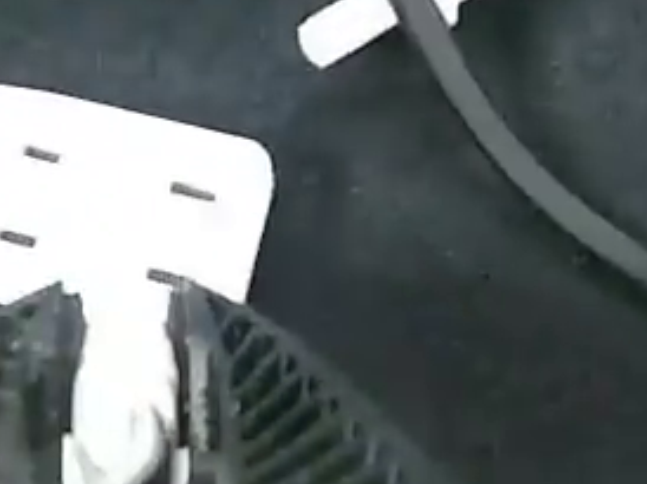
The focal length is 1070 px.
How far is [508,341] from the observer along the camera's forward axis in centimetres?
16.6

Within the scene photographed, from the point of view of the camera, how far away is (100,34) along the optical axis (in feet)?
0.527

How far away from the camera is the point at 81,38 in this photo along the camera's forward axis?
0.161 m

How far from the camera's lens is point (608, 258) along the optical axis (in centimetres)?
16.4

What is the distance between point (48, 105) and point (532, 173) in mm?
72

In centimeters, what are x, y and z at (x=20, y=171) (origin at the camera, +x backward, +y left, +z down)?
(-15.4, 4.5, -1.0)

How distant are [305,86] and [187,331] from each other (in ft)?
0.174

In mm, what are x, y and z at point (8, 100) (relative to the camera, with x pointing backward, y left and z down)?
(-157, 48, -21)

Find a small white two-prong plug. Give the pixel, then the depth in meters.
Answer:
[116,383], 0.121 meters

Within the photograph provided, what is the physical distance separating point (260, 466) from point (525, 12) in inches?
3.39

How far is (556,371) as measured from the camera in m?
0.167

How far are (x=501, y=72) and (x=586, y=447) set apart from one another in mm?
57

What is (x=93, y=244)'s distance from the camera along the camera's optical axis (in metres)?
0.153

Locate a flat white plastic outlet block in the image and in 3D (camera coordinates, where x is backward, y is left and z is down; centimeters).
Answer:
[76,197], at (-15.3, 3.6, -0.6)

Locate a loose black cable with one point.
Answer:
(577, 220)

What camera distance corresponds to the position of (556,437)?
0.168 metres

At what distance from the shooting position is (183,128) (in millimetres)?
155
